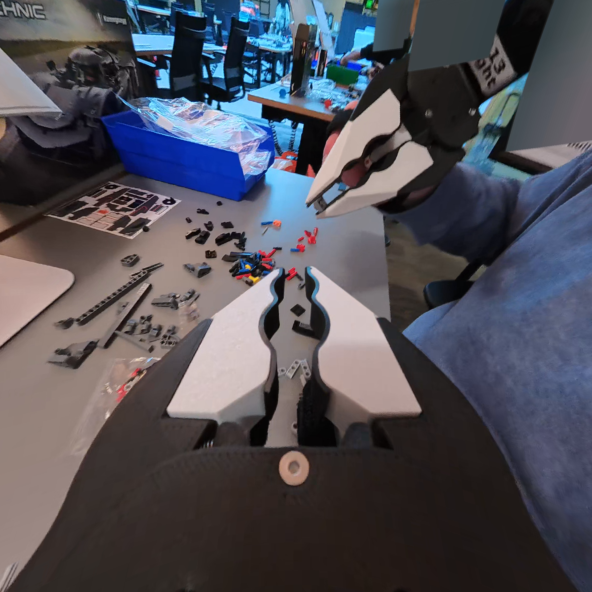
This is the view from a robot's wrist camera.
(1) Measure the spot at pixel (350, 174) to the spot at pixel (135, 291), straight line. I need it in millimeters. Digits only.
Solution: 310
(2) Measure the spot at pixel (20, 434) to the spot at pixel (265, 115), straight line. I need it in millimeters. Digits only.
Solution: 1875
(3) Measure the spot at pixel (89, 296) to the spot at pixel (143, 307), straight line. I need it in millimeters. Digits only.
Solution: 70
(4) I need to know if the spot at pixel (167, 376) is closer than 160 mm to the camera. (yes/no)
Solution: yes
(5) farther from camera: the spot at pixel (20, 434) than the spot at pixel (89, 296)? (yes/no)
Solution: no
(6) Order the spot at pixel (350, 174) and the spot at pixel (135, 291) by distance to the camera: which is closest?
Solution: spot at pixel (350, 174)
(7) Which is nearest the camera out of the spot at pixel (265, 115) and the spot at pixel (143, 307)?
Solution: spot at pixel (143, 307)
